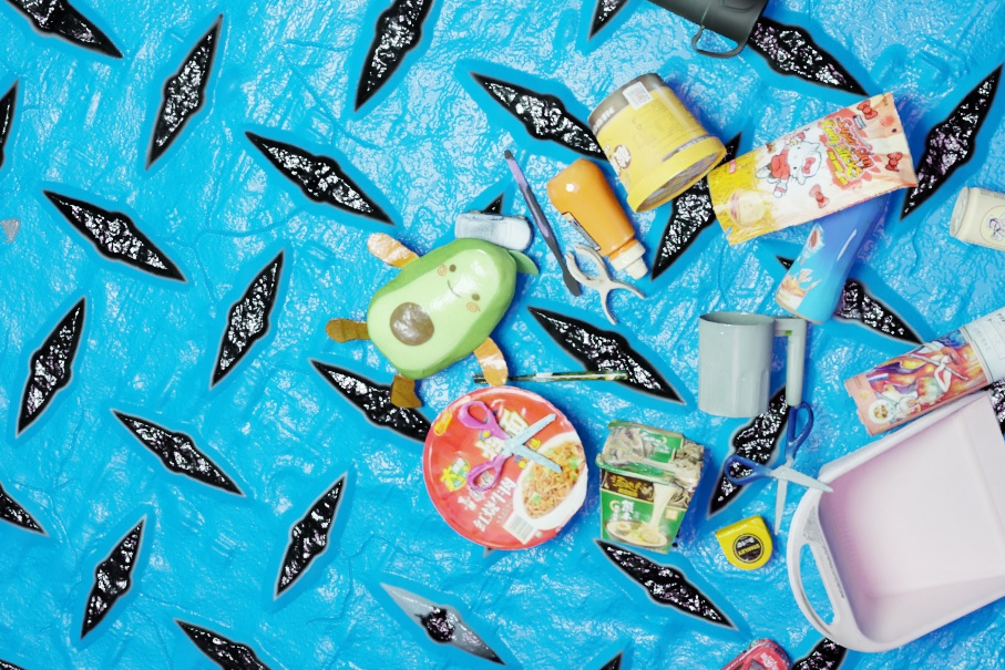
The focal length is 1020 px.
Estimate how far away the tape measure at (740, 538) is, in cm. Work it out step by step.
Edges: (724, 554), (771, 535)
Physical size across the view ≈ 5.7 cm
Size in the image = √((771 - 724)² + (554 - 535)²) = 51 px
Depth = focal length · physical size / size in the image = 1020 · 5.7 / 51 = 114.0 cm
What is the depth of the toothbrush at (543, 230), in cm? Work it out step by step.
Edges: (504, 150), (579, 296)
Physical size across the view ≈ 18.9 cm
Size in the image = √((579 - 504)² + (296 - 150)²) = 164 px
Depth = focal length · physical size / size in the image = 1020 · 18.9 / 164 = 117.5 cm
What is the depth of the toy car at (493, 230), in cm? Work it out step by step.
Edges: (454, 225), (532, 235)
Physical size across the view ≈ 9.0 cm
Size in the image = √((532 - 454)² + (235 - 225)²) = 79 px
Depth = focal length · physical size / size in the image = 1020 · 9.0 / 79 = 116.2 cm
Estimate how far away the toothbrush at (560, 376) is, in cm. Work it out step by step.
Edges: (472, 378), (628, 375)
Physical size across the view ≈ 18.1 cm
Size in the image = √((628 - 472)² + (378 - 375)²) = 156 px
Depth = focal length · physical size / size in the image = 1020 · 18.1 / 156 = 118.3 cm
